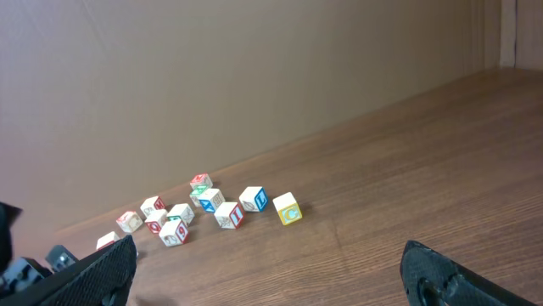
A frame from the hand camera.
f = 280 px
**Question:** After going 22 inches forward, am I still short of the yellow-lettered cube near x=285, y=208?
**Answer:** Nope

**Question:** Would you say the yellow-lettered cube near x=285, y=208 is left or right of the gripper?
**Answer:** Right

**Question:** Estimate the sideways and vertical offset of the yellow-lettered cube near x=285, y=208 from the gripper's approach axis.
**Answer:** Right by 0.8 inches, then down by 6.2 inches

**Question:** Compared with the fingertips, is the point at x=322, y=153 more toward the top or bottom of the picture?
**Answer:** Top

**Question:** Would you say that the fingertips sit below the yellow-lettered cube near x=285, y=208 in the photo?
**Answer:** Yep

